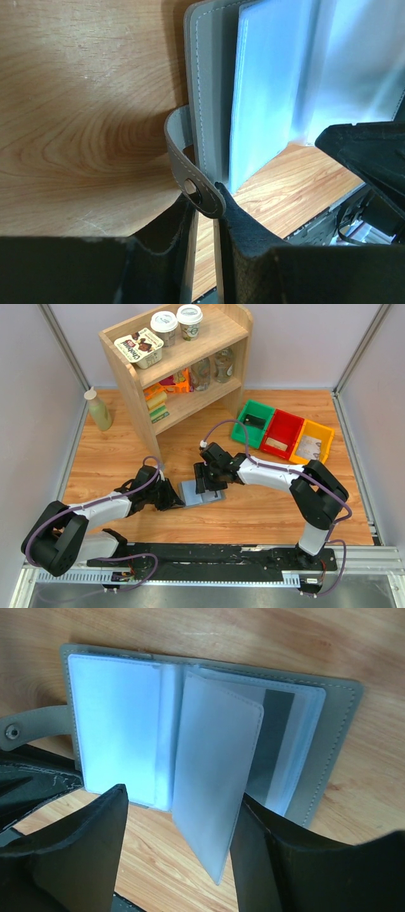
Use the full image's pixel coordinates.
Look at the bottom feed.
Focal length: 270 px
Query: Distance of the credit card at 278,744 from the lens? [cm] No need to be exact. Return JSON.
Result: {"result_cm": 14}
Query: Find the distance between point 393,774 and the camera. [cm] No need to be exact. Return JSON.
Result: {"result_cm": 14}
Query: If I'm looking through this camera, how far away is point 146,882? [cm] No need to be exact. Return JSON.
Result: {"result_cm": 24}
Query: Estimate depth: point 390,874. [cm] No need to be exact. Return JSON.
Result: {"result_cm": 4}
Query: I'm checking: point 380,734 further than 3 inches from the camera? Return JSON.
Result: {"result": true}
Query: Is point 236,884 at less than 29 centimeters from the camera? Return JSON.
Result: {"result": true}
